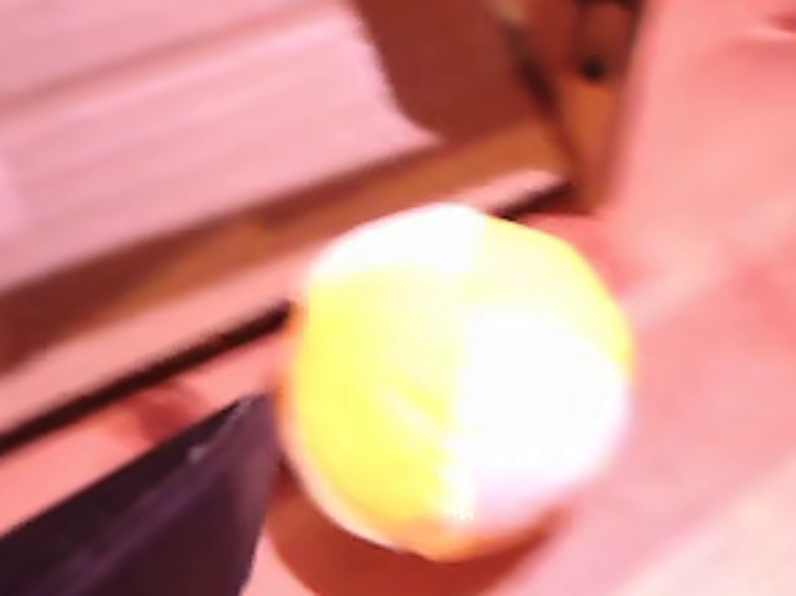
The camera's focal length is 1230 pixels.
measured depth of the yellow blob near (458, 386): 18.0 cm.
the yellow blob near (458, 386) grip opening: 5.3 cm.
